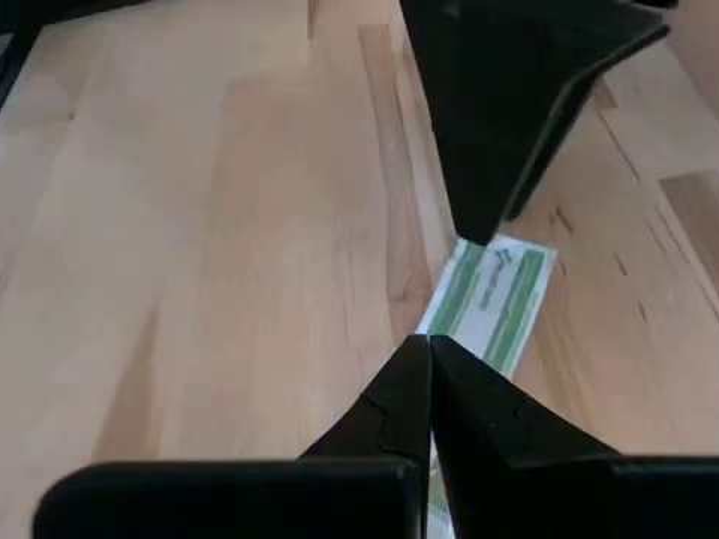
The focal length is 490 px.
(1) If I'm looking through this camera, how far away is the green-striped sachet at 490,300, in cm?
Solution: 16
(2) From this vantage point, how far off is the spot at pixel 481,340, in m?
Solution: 0.16
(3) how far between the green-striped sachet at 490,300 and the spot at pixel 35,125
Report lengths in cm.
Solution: 27
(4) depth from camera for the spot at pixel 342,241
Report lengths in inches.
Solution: 7
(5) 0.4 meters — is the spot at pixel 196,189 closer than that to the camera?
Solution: Yes
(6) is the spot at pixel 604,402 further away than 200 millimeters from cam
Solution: No
